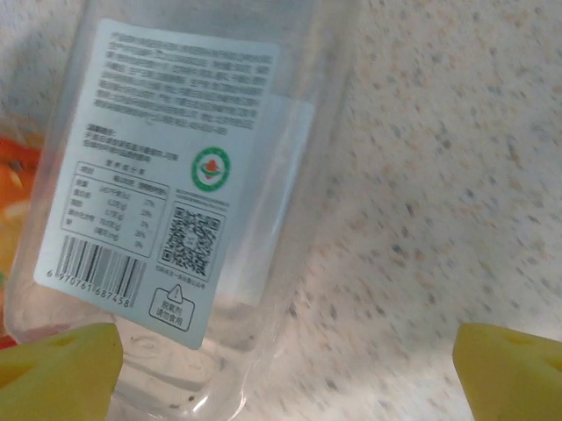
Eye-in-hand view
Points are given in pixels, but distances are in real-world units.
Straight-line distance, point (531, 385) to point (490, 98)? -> roughly 10.0 cm
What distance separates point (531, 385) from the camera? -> roughly 6.7 cm
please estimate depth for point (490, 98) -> roughly 12.5 cm
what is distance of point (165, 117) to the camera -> roughly 9.8 cm
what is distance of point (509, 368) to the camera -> roughly 7.3 cm
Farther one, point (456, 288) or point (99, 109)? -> point (456, 288)
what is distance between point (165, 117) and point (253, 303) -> roughly 8.1 cm
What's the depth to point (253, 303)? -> roughly 14.2 cm
